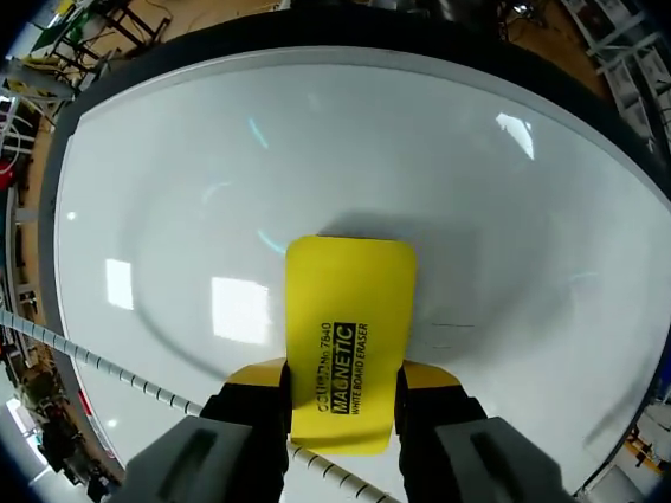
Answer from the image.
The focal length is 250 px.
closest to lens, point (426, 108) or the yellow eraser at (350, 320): the yellow eraser at (350, 320)
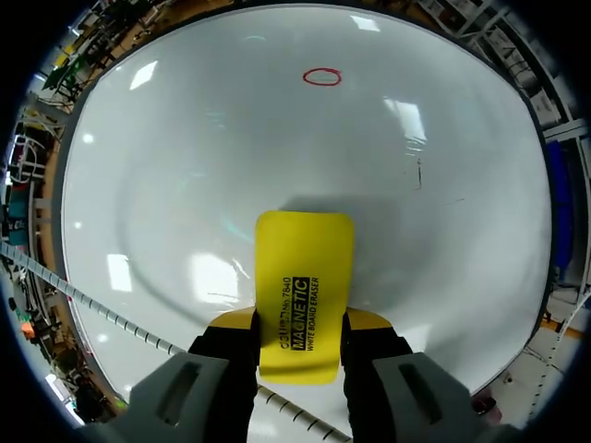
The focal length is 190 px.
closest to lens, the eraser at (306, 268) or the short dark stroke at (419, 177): the eraser
